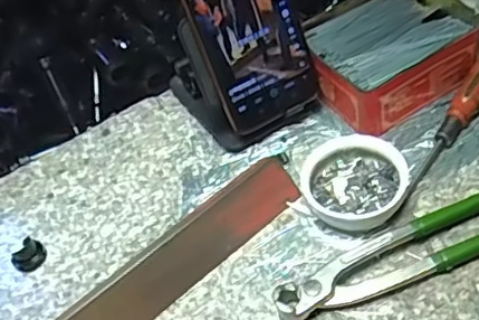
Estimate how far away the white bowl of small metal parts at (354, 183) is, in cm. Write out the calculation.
Endpoints: (298, 181), (410, 181)
Physical size ≈ 7.8 cm
Size in the image = 410 - 298 = 112 px
Focal length ≈ 640 px
Distance from the camera = focal length * physical size / size in the image = 640 * 7.8 / 112 = 44.6 cm
